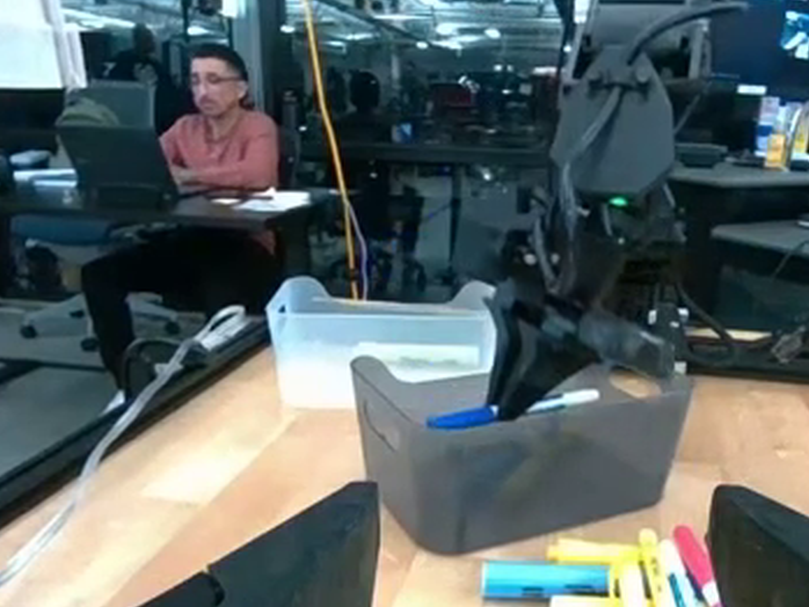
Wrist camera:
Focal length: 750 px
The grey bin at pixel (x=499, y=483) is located 31 centimeters from the end effector's fingertips.
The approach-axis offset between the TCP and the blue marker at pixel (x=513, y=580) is 23 centimeters.
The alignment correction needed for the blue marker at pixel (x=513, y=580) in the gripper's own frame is 1 centimeter right and 17 centimeters down.
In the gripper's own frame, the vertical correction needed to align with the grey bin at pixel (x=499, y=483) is 14 centimeters down.
